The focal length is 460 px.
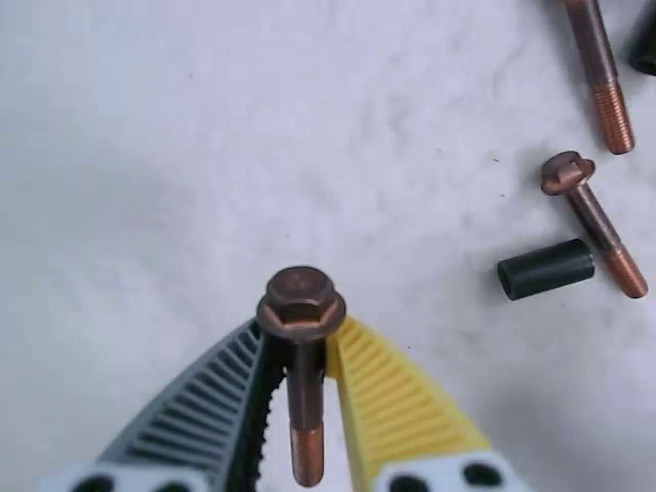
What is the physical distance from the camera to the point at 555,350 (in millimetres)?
212

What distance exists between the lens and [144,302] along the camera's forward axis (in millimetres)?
215

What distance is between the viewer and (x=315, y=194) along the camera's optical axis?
198 mm

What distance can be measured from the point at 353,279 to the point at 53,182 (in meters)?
0.14

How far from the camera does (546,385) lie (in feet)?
0.71

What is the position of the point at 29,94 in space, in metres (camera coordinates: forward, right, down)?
(0.194, -0.126, -0.064)

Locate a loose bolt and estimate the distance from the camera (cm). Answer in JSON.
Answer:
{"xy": [595, 220], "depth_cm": 18.8}

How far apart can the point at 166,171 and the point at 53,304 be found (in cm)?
8.6

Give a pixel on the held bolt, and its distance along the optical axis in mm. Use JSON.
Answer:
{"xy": [303, 409], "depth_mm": 121}

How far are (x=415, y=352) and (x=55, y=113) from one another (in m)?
0.19

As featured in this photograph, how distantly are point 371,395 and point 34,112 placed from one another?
187 millimetres

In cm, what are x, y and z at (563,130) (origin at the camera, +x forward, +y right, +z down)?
(18.5, 9.3, -4.7)

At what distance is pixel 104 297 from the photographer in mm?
216

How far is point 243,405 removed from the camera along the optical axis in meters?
0.09

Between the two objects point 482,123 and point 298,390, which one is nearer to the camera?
point 298,390

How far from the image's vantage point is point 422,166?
7.56 inches

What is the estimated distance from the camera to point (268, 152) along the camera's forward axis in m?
0.19
